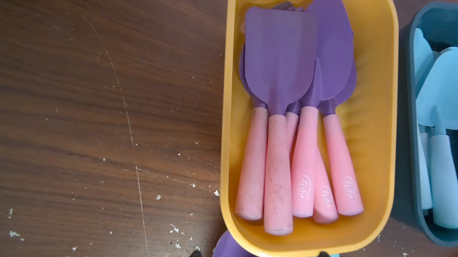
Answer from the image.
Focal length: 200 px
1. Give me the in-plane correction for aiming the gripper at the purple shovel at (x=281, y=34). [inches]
1.0 inches right, 3.3 inches up
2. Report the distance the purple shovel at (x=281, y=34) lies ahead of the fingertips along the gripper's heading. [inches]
6.3 inches
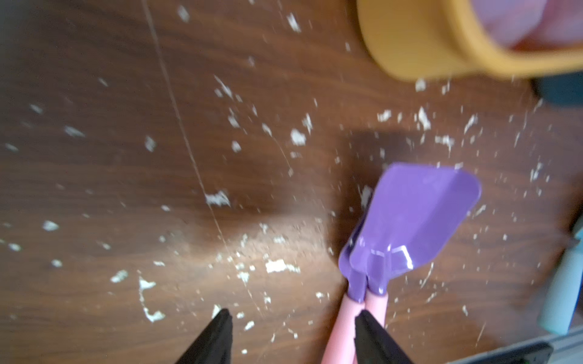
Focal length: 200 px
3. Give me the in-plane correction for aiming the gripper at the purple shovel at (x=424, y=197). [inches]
3.5 inches right, 0.8 inches up
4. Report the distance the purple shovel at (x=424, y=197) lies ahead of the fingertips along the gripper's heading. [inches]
2.3 inches
